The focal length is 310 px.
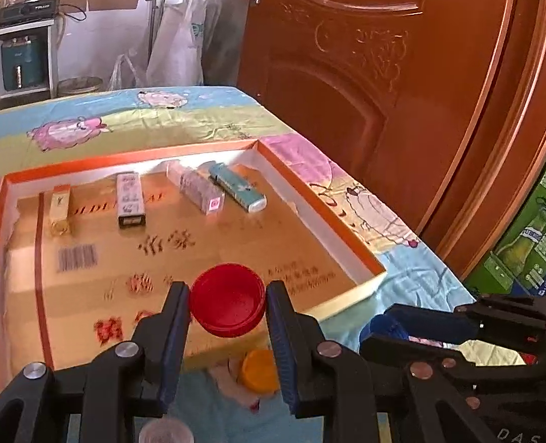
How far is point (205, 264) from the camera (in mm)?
246

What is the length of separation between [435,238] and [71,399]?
2.349 feet

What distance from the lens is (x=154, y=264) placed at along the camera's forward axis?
9.07 inches

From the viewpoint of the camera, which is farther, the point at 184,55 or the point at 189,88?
the point at 184,55

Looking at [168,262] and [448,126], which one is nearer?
[168,262]

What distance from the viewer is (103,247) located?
228mm

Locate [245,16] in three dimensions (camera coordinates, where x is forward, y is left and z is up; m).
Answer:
(1.316, 0.107, 1.027)

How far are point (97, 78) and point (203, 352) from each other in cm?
198.7

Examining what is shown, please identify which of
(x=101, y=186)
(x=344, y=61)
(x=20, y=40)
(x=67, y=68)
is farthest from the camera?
(x=67, y=68)

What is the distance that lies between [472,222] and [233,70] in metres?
1.343

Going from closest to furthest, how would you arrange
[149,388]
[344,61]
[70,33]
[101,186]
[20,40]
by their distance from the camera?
[149,388] < [101,186] < [344,61] < [20,40] < [70,33]

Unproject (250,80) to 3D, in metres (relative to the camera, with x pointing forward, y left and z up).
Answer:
(1.012, 0.070, 0.496)

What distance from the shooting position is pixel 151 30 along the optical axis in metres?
1.605

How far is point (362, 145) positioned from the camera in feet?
2.327

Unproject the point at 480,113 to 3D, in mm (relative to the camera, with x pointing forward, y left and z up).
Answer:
(475, -409, 198)

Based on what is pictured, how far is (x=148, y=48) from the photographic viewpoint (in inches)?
65.22

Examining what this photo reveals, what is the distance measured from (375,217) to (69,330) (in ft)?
1.109

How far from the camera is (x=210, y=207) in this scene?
0.950ft

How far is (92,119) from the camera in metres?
0.408

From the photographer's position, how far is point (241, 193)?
1.035ft

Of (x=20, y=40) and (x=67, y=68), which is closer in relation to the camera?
(x=20, y=40)

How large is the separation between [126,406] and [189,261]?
7.38 inches

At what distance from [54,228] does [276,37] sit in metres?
0.878
